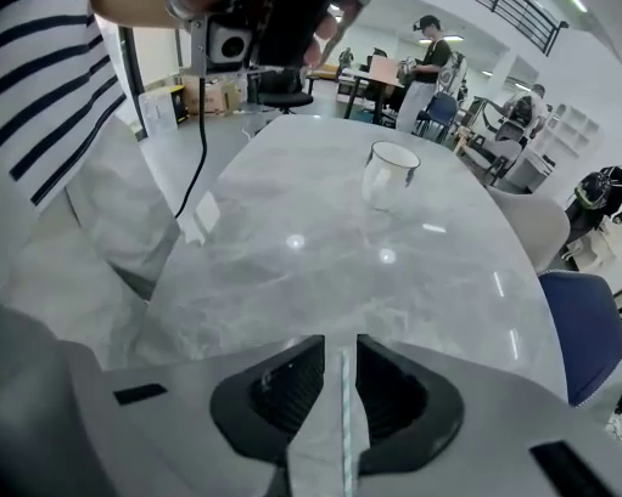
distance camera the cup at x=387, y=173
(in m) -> Estimated at 0.22 meters.
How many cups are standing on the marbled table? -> There is one cup on the table.
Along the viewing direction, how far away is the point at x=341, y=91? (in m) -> About 3.02 meters from the camera.
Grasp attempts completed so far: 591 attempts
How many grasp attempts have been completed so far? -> 591 grasp attempts have been completed so far.
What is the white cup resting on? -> The white cup is on the grey marbled table.
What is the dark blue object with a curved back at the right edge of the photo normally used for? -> Sitting on.
